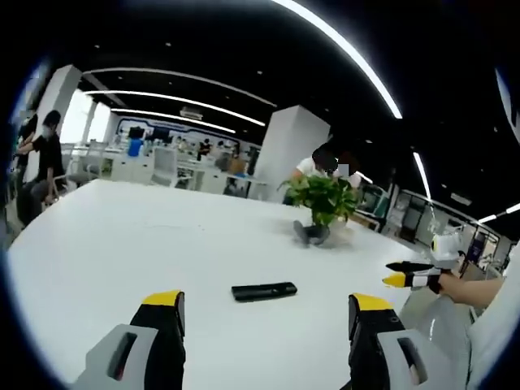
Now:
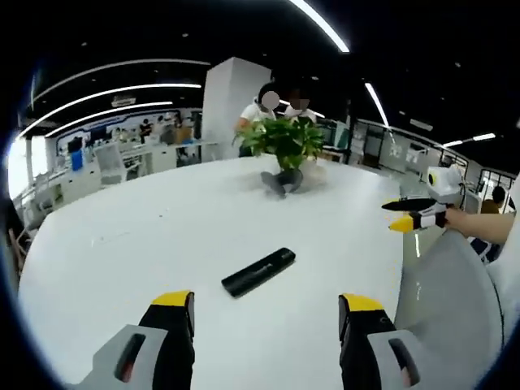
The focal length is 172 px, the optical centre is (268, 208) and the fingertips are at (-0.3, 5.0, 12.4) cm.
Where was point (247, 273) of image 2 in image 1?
[254, 289]
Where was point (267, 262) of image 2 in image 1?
[273, 288]
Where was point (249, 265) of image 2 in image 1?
[258, 284]
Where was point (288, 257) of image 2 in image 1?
[290, 290]
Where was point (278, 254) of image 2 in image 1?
[284, 285]
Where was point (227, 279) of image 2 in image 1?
[237, 287]
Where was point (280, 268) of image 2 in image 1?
[282, 295]
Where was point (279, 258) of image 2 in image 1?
[284, 289]
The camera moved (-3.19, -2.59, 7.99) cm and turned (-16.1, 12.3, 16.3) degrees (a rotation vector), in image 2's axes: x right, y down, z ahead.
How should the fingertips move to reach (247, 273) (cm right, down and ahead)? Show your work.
Same point in image 1: (254, 289)
Lens distortion: too large to triangulate
Depth ~ 27.5 cm
Right of the camera ~ -3.6 cm
Down from the camera ~ 11.0 cm
Offset = (right, down, depth) - fingertips = (-3.6, 11.0, 27.5) - (-0.3, 5.0, 12.4) = (-3.3, 6.0, 15.1) cm
Between the fingers? no
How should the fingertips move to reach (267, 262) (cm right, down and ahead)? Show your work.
Same point in image 1: (273, 288)
Lens distortion: too large to triangulate
Depth ~ 30.2 cm
Right of the camera ~ -0.1 cm
Down from the camera ~ 9.9 cm
Offset = (right, down, depth) - fingertips = (-0.1, 9.9, 30.2) - (-0.3, 5.0, 12.4) = (0.2, 4.9, 17.8) cm
Between the fingers? no
